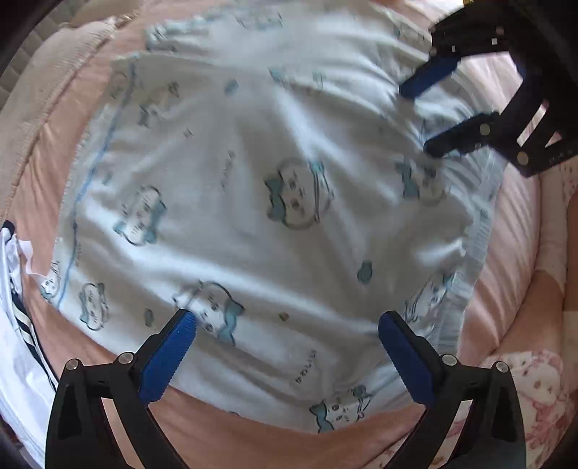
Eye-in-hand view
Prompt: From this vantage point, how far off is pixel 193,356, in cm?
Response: Pixel 193,356 sits about 9.2 cm away.

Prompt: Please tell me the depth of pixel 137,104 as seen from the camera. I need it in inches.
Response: Roughly 3.7 in from the viewpoint.

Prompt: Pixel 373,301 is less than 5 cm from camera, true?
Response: nope

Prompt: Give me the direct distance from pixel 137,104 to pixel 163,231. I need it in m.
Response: They're about 0.087 m apart.

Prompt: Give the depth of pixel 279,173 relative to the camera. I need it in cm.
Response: Close to 9.5 cm.

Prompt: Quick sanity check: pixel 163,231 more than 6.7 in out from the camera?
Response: nope

